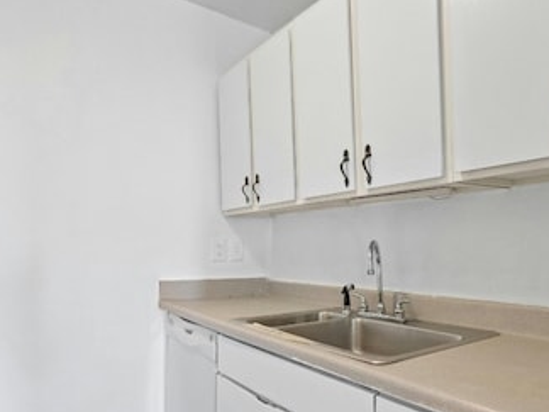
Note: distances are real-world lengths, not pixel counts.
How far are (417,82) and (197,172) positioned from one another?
1.50m

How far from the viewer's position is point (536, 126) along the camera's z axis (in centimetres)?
102

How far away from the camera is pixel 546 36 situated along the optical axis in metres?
0.99

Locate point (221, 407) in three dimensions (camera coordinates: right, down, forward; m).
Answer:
(-0.18, 0.72, 1.66)

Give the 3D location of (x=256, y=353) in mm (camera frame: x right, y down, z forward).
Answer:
(-48, 459, 1443)

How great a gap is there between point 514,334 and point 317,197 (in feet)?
2.81

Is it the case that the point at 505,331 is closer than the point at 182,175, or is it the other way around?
the point at 505,331

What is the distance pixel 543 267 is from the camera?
1.27 meters

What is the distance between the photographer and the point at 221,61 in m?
2.71

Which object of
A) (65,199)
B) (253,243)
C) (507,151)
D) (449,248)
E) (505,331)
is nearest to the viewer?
(507,151)

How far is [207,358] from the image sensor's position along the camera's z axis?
1814 millimetres

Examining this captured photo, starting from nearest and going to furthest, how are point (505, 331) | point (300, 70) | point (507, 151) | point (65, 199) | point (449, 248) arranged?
point (507, 151)
point (505, 331)
point (449, 248)
point (300, 70)
point (65, 199)

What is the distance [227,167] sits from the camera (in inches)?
99.8

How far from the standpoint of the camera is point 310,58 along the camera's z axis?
5.99 feet

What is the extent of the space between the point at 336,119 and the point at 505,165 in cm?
71

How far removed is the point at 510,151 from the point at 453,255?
0.59 meters

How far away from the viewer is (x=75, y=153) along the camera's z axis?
2.30 meters

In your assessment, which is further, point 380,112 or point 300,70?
point 300,70

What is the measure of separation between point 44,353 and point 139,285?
18.6 inches

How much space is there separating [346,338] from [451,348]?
27.6 inches

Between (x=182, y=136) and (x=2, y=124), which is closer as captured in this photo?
(x=2, y=124)

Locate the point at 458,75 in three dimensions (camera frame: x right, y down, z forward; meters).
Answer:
(0.49, -0.35, 1.21)

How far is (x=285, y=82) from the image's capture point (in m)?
2.00
